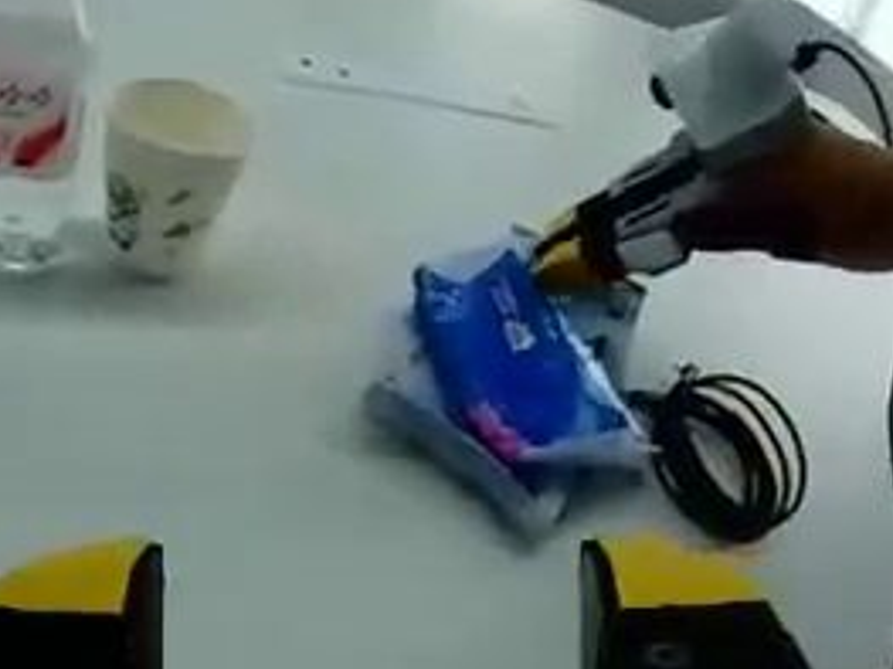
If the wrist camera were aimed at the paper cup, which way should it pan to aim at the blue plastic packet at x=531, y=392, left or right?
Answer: right
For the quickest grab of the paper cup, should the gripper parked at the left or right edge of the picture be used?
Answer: left
